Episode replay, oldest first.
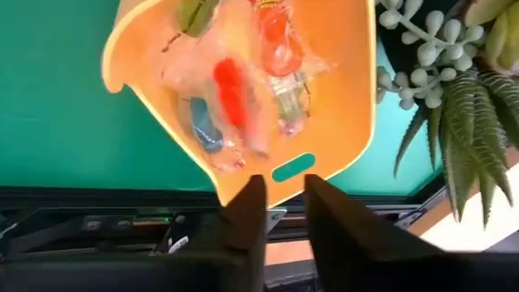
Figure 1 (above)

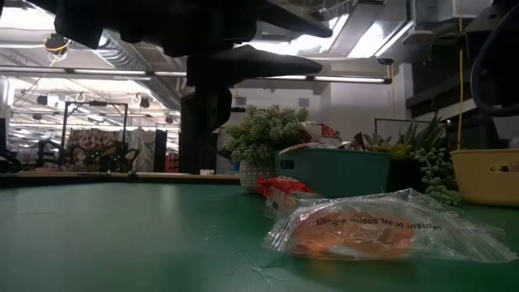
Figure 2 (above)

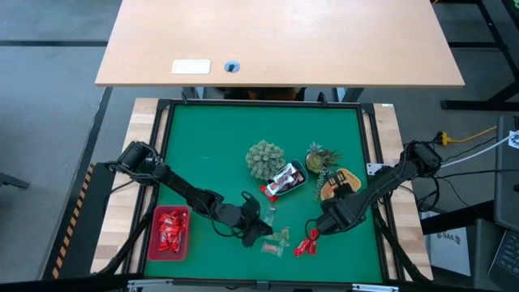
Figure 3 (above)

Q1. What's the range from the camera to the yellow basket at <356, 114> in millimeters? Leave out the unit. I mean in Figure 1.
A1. 187

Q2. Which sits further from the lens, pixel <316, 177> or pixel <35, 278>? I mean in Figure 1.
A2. pixel <316, 177>

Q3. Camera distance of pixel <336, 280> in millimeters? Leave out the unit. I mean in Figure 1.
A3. 77

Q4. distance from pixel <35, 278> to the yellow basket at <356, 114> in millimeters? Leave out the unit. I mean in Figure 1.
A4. 178

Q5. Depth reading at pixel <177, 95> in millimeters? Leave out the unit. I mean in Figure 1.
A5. 169

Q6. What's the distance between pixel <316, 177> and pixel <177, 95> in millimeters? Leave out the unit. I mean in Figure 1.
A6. 102

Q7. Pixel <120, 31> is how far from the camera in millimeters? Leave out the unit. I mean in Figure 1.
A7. 92

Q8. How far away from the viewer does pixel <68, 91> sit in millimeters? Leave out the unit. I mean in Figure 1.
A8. 161

